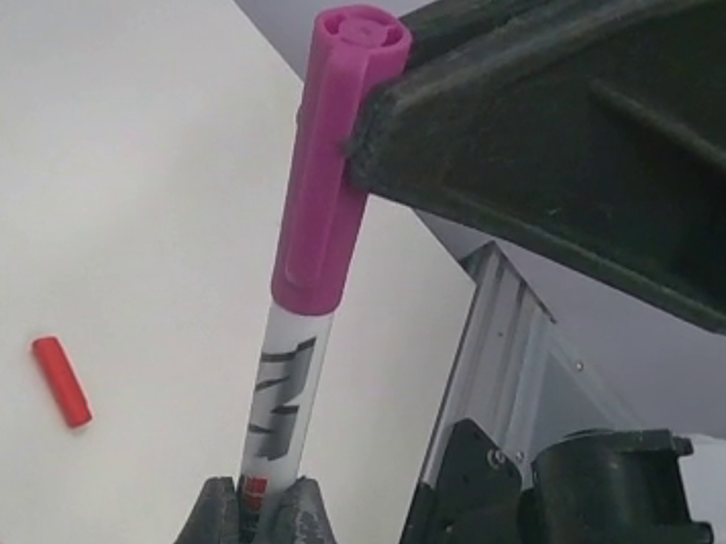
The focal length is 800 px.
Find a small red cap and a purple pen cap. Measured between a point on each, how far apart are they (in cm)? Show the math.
Small red cap: pixel (47, 353), depth ≈ 34.7 cm
Purple pen cap: pixel (361, 39), depth ≈ 9.6 cm
Offset across the image ≈ 12.6 cm
Depth offset = 34.7 − 9.6 = 25.1 cm
Straight-line distance = √(offset across the image² + depth offset²) = √(12.6² + 25.1²) = 28.1 cm
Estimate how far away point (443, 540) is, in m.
0.480
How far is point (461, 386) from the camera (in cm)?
57.6
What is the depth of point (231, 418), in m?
0.419
